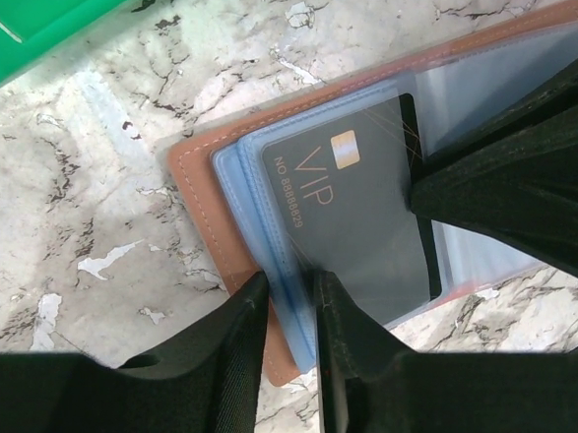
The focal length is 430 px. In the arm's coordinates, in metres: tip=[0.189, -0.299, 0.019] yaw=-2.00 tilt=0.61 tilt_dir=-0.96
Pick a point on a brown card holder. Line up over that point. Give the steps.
Brown card holder: pixel (190, 153)
Spot straight below the gripper: (290, 278)
Offset right in the image ≈ -0.030 m
Offset up in the image ≈ 0.046 m
Image right, in the arm's axes = (cos(yaw), sin(yaw)) = (cos(-2.00), sin(-2.00)) = (-0.416, -0.909)
Image up, in the arm's axes = (-sin(yaw), cos(yaw)) = (0.909, -0.416)
Move = offset right · image right + offset up · image up = -0.030 · (-0.416, -0.909) + 0.046 · (0.909, -0.416) = (0.054, 0.008) m
Target = tip + move = (0.189, -0.299) + (0.054, 0.008) = (0.243, -0.291) m
Distance to move = √(0.054² + 0.008²) = 0.055 m
Lined up to begin with (within 0.02 m)? 0.055 ≥ 0.02, so no
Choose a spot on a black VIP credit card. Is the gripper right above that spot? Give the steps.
Black VIP credit card: pixel (338, 167)
Spot straight below the gripper: (290, 278)
Offset right in the image ≈ 0.017 m
Offset up in the image ≈ 0.039 m
Image right, in the arm's axes = (cos(yaw), sin(yaw)) = (cos(-2.00), sin(-2.00)) = (-0.416, -0.909)
Image up, in the arm's axes = (-sin(yaw), cos(yaw)) = (0.909, -0.416)
Move = offset right · image right + offset up · image up = 0.017 · (-0.416, -0.909) + 0.039 · (0.909, -0.416) = (0.028, -0.032) m
Target = tip + move = (0.189, -0.299) + (0.028, -0.032) = (0.217, -0.331) m
Distance to move = √(0.028² + (-0.032)²) = 0.043 m
Lined up (within 0.02 m)? 0.043 ≥ 0.02, so no
